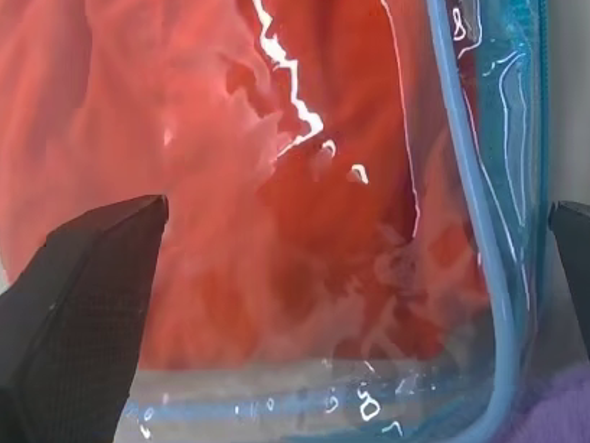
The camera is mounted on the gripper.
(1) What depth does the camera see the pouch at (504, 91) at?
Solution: 10.6 cm.
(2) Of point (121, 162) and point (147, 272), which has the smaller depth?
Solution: Point (147, 272).
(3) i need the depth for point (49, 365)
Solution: 6.5 cm.
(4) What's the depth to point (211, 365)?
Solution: 14.0 cm.
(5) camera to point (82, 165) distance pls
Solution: 16.2 cm.
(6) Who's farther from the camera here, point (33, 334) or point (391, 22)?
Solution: Point (391, 22).
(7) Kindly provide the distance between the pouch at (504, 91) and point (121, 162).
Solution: 10.1 cm.
